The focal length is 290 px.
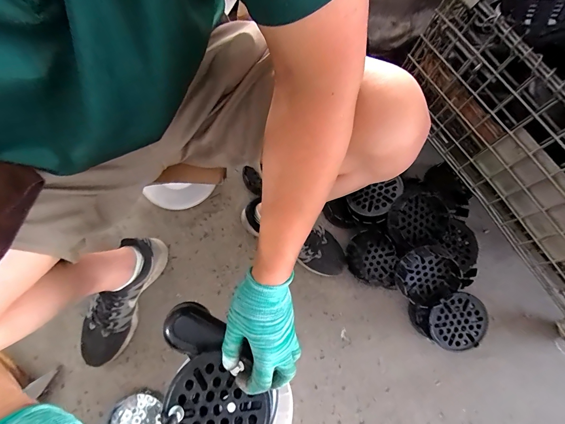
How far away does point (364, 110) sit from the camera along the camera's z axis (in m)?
0.297

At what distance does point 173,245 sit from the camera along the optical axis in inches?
28.98

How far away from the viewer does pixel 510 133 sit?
1.701 ft

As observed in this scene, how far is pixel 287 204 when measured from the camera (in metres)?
0.295

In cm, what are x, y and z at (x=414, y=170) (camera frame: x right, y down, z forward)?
(39.5, -12.3, 85.3)

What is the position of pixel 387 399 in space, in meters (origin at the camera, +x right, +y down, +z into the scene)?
(0.237, 0.422, 0.643)

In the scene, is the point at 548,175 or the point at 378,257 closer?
the point at 548,175

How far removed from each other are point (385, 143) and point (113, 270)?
0.532 m

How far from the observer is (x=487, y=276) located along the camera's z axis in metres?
0.747

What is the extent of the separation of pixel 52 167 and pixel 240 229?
0.465 meters

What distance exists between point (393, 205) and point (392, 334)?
309 millimetres

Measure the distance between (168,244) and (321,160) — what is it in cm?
58.3

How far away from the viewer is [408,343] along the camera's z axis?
0.675 meters

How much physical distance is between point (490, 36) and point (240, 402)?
68.7 cm

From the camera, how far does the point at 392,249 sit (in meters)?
0.661

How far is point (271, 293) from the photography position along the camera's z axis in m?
0.355

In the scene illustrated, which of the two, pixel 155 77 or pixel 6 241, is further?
pixel 6 241

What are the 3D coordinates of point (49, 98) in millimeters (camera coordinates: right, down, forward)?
(-208, -102, 255)

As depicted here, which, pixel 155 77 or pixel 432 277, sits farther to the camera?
pixel 432 277

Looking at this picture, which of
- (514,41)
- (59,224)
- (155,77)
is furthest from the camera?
(514,41)

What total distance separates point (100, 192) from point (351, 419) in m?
0.673

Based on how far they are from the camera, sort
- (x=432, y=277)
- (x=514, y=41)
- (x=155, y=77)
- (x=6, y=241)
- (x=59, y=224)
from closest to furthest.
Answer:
(x=155, y=77) → (x=6, y=241) → (x=59, y=224) → (x=514, y=41) → (x=432, y=277)

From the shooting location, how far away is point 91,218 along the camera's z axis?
424 millimetres
